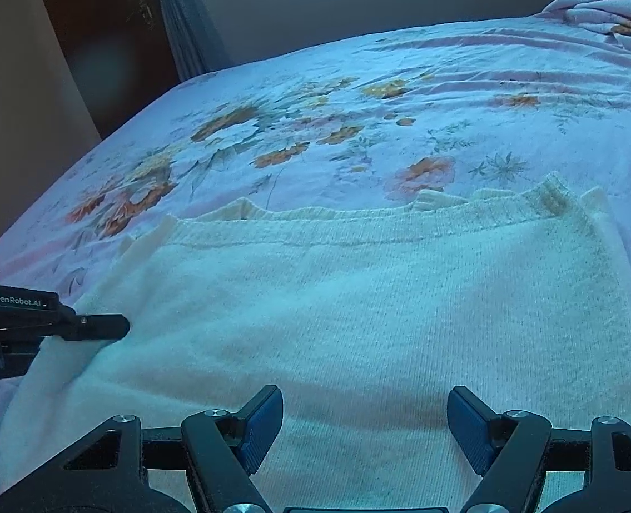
> Estimate the real-world distance between the floral bed sheet seen at (421,94) and the cream knit garment seen at (366,310).
(A) 36.8cm (B) 84.8cm (C) 55.9cm
A
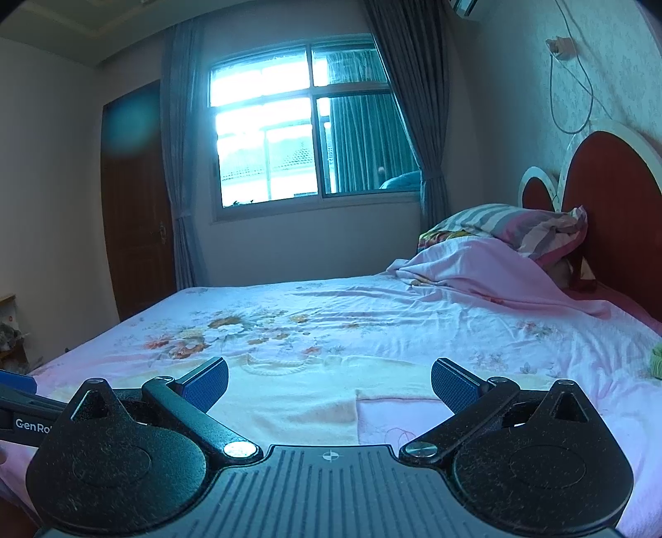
> Estimate the real-world distance between the spot at (226,183) and the sweater seen at (290,408).
(A) 229.7cm (B) 427.9cm (C) 797.1cm (D) 123.3cm
A
